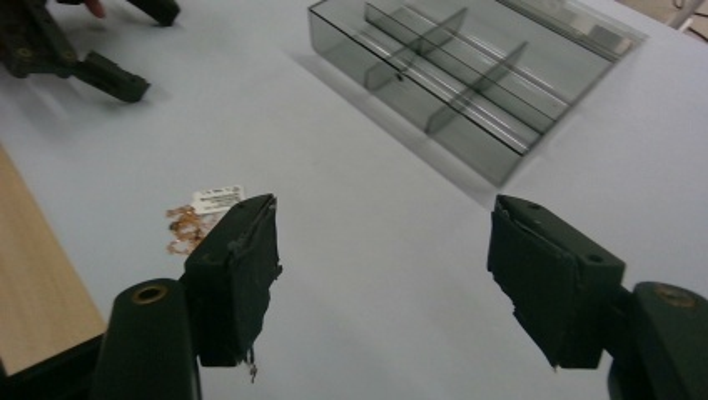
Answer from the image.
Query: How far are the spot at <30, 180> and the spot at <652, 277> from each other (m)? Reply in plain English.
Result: The actual distance between the spot at <30, 180> and the spot at <652, 277> is close to 0.394 metres.
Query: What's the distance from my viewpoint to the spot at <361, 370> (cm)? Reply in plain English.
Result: The spot at <361, 370> lies at roughly 18.7 centimetres from the camera.
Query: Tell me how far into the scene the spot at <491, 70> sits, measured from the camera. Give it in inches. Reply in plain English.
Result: The distance from the camera to the spot at <491, 70> is 10.7 inches.
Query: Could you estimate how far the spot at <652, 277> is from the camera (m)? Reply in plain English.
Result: The spot at <652, 277> lies at roughly 0.217 metres from the camera.
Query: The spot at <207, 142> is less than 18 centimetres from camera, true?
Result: Nope.
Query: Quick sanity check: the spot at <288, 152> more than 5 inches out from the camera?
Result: Yep.
